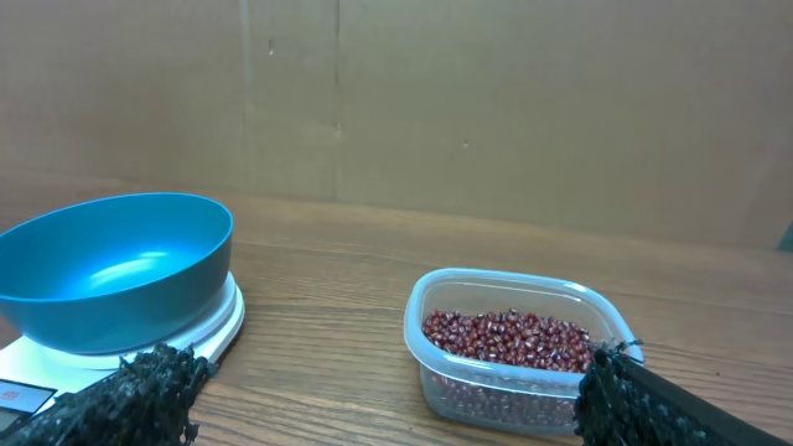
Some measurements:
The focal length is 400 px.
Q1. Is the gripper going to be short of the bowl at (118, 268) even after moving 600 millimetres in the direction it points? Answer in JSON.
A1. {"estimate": false}

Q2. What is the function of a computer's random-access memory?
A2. It temporarily holds the data and programs that the computer is currently using.

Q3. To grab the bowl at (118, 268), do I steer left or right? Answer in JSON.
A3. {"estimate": "left"}

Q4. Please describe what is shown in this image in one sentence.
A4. A blue bowl resting on a white kitchen scale and a clear plastic container of dark red beans stand on a wooden surface, with dark gripper fingers visible at the lower edge.

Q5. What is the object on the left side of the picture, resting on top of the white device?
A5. A blue bowl.

